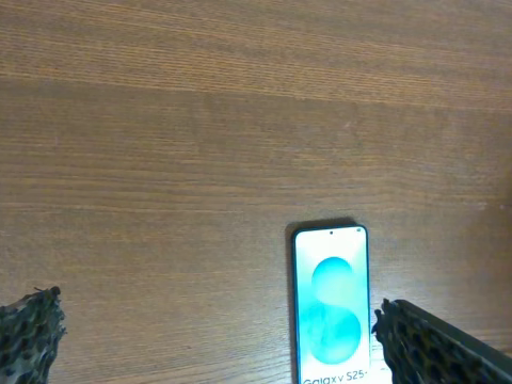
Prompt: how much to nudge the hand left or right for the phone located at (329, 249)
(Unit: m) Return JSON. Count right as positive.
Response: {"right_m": 0.095}

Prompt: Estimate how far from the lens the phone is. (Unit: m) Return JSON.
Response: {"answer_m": 0.322}

